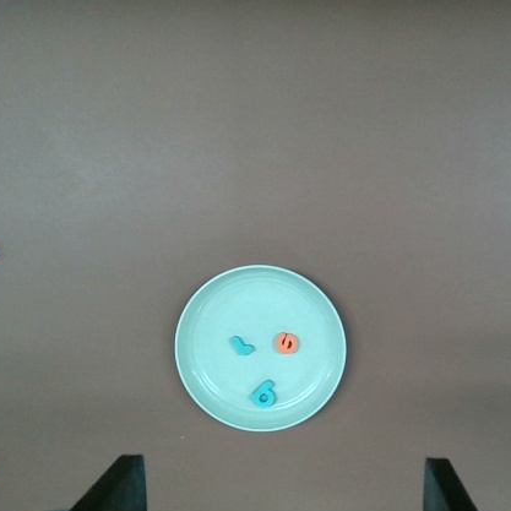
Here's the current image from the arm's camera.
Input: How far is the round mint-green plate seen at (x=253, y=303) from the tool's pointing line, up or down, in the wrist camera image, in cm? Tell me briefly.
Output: Looks like 0.5 centimetres up.
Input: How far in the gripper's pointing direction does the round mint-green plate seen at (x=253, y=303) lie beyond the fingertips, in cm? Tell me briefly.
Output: The round mint-green plate seen at (x=253, y=303): 40.2 centimetres.
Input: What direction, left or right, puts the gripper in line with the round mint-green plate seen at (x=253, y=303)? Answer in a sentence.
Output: The answer is left.
